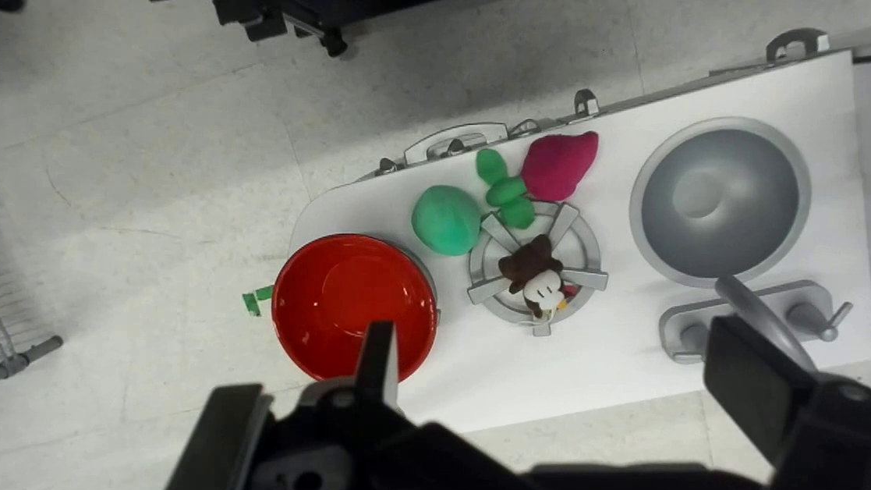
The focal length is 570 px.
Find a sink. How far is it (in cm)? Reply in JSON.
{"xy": [720, 203], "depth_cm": 56.7}
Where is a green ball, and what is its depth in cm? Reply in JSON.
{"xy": [447, 220], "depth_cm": 52.9}
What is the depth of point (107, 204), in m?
1.13
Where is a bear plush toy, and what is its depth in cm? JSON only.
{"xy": [530, 260], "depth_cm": 55.7}
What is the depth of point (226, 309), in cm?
117.1
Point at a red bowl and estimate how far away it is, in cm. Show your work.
Position in the image: (342, 297)
Edge pixels: (271, 306), (436, 308)
Span in the image = √((436 − 271)² + (308 − 306)²) = 165 px
Real span ≈ 16.0 cm
Depth = focal length × real span / span in the image = 570 × 16.0 / 165 = 55.3 cm
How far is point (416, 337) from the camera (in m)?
0.57
